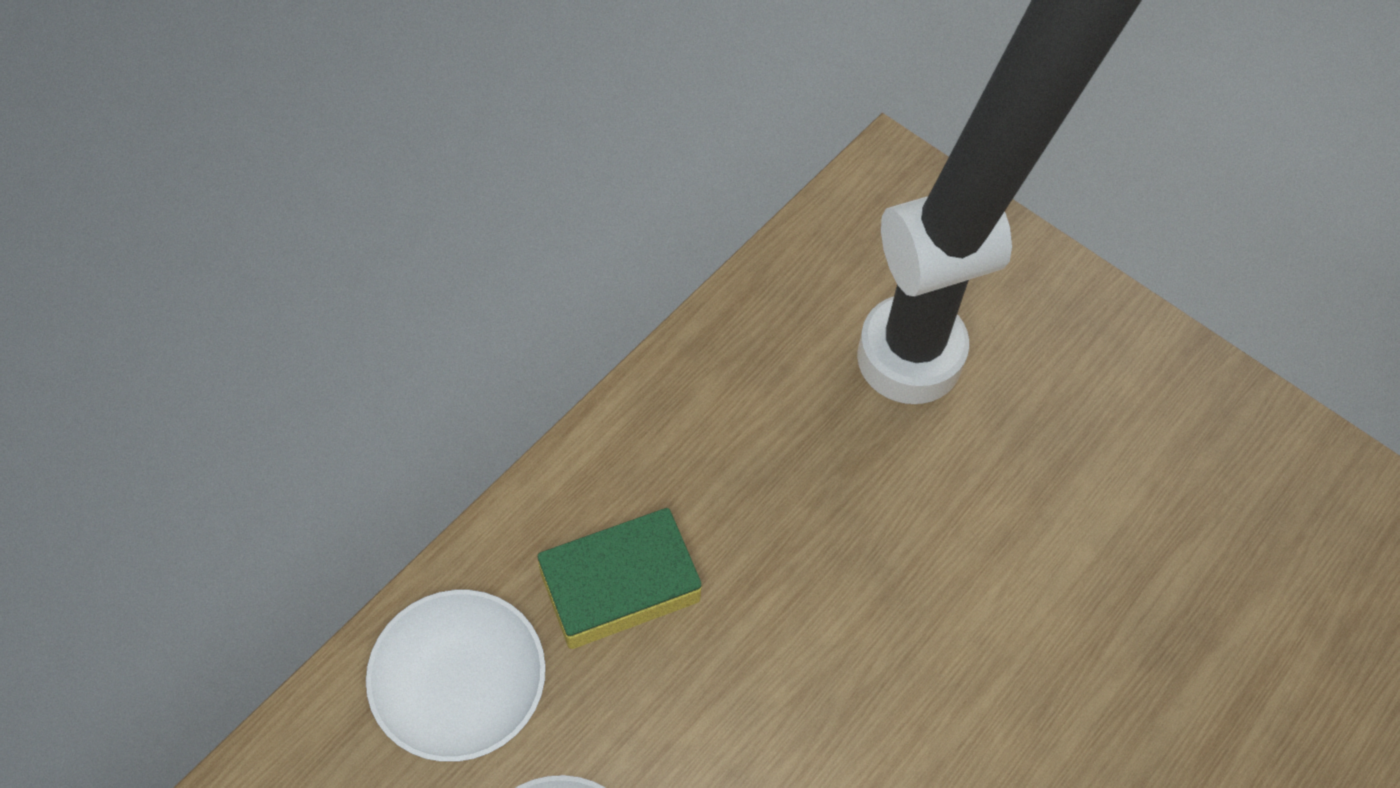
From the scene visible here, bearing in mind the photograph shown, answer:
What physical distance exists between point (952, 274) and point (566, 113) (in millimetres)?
1238

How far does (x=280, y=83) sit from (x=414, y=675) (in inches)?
53.47

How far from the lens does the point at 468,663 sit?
988mm

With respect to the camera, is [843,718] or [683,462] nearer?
[843,718]

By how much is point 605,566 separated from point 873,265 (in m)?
0.34

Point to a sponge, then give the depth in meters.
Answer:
(619, 577), 0.992 meters

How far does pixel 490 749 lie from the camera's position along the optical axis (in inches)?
36.79

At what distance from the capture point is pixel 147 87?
210.5 cm

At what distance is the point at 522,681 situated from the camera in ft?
3.21

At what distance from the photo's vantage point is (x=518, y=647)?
0.99 metres

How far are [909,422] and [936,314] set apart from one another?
0.346ft

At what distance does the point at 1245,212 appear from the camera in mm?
2051

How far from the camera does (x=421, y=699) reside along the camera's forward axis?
3.201 feet

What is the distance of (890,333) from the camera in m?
1.07

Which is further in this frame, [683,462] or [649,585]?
[683,462]

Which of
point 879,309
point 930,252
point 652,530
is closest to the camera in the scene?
point 930,252

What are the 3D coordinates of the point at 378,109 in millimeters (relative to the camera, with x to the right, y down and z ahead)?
(-454, -402, 2097)

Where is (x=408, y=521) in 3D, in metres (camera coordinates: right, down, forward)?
(-0.352, 0.154, 1.791)
